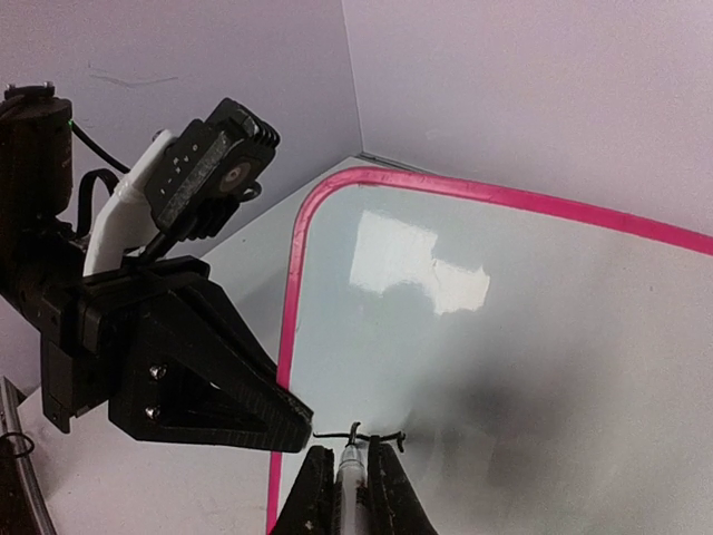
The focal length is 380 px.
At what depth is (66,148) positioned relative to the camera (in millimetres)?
147

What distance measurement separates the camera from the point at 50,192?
0.480ft

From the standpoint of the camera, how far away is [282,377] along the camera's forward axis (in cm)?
14.9

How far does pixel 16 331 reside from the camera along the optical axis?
0.37 meters

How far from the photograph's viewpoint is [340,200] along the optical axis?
134 mm

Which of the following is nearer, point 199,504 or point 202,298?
point 202,298

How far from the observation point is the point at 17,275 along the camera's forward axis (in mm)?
144

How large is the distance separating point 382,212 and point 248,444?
10.5 centimetres

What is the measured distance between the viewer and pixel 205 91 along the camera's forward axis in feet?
1.57

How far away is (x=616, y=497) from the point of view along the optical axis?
9.7 centimetres

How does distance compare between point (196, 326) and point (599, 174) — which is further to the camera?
point (599, 174)

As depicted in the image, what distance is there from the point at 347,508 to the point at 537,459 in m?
0.08

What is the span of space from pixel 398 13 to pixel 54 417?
624 millimetres

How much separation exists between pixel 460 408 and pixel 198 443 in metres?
0.11

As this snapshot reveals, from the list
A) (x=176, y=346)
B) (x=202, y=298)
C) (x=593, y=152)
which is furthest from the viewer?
(x=593, y=152)

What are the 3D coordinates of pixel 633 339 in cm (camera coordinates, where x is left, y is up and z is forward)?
(-8.8, -2.2, 9.5)

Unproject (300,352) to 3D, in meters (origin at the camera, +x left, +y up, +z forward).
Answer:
(0.019, -0.033, 0.146)
